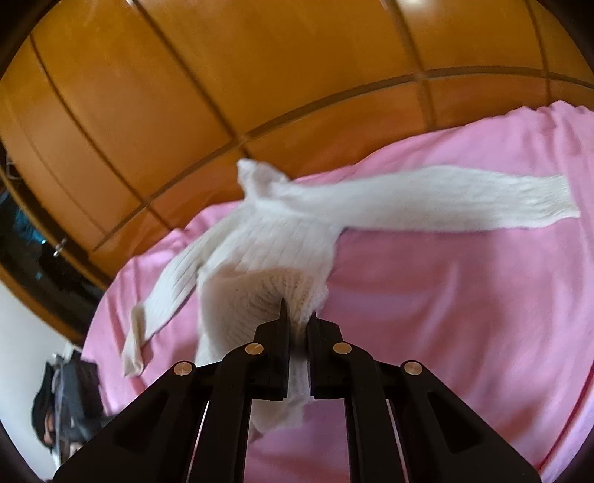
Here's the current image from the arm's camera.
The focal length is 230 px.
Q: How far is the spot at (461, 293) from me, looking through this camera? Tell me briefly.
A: I'd say 19.8 centimeters.
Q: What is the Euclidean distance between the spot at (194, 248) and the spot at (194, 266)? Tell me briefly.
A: Around 4.7 centimeters, point to point.
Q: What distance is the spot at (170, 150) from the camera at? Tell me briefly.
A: Roughly 49.1 centimeters from the viewpoint.
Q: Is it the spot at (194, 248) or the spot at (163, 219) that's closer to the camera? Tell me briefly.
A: the spot at (194, 248)
